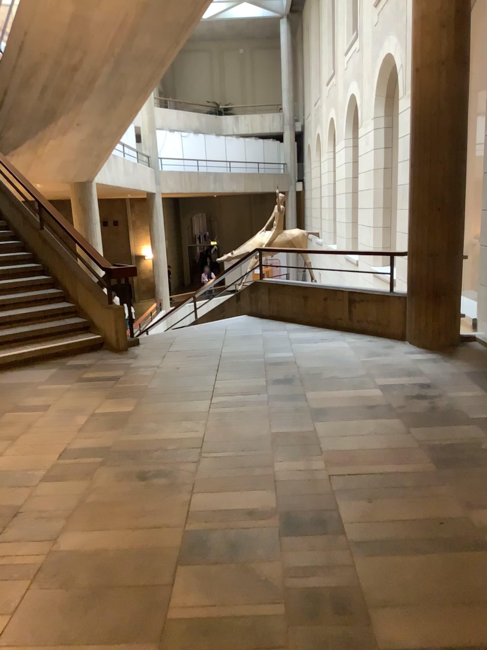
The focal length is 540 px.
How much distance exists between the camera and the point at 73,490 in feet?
9.79

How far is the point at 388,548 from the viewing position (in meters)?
2.37

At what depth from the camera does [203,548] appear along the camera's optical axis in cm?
242

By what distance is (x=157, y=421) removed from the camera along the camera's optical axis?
3.93m

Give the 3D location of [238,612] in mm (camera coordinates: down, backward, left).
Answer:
(1107, -2031, 15)

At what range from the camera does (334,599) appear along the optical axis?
2.07 metres

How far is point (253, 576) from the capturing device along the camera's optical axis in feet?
7.30

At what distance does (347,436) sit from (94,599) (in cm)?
191

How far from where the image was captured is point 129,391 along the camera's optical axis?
4656 millimetres

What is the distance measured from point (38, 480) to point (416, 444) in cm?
227

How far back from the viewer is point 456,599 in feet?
6.72

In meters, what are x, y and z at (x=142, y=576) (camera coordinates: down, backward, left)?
(1.08, -2.25, 0.42)

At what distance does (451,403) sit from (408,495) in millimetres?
1397

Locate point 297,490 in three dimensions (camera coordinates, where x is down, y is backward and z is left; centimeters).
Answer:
(92, -289, -29)

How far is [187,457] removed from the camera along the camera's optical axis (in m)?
3.33

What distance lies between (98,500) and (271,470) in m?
0.97
